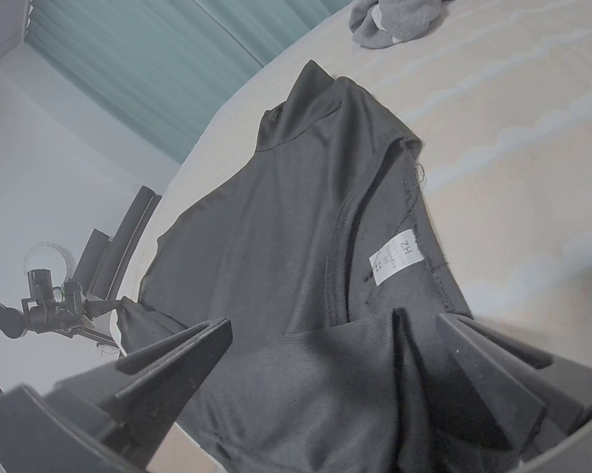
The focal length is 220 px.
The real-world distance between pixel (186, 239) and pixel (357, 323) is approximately 37 cm.
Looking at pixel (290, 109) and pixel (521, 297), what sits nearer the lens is pixel (521, 297).
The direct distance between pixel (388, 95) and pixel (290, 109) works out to 15 cm.
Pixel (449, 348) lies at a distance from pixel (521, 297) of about 4 cm.
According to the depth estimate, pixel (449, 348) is 7 cm from the camera.
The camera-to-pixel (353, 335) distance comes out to 11 cm.
